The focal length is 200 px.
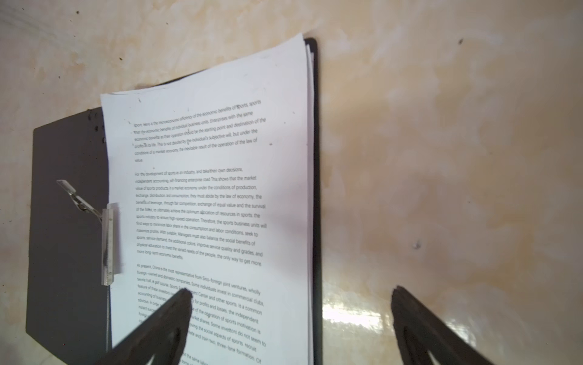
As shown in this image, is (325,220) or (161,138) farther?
(161,138)

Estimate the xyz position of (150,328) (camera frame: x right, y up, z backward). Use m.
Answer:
(-0.047, -0.046, -0.069)

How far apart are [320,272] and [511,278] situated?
94mm

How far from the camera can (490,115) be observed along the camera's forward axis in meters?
0.102

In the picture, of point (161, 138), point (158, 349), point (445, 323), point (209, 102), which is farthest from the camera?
point (161, 138)

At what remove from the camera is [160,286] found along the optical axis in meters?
0.190

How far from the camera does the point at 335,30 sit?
135 millimetres

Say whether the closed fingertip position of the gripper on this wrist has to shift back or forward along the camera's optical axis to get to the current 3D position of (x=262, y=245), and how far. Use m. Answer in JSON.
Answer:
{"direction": "forward", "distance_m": 0.052}

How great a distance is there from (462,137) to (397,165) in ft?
0.108

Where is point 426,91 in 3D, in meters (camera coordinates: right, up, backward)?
(0.076, 0.048, -0.113)

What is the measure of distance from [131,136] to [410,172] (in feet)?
0.821

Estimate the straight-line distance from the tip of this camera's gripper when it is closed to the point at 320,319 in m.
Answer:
0.054

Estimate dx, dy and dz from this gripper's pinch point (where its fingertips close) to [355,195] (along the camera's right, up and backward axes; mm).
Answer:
(42, 43, -32)

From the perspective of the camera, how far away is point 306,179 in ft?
0.439

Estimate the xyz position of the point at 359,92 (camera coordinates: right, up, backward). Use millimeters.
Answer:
(44, 53, -128)

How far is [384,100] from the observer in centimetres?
12.2

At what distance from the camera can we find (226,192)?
161mm

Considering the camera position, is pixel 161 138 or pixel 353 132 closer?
pixel 353 132

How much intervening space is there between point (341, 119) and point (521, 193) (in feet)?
0.310

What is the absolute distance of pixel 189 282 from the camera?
0.577 feet

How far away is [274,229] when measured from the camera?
5.63 inches

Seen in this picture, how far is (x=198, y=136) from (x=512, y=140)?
202mm

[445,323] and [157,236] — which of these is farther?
[157,236]

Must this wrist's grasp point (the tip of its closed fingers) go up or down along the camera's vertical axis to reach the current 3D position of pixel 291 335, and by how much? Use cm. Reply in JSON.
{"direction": "down", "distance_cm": 4.5}

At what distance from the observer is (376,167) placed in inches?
4.82

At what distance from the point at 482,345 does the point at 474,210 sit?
0.062 metres

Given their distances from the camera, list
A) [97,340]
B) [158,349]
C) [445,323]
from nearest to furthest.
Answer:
[158,349]
[445,323]
[97,340]
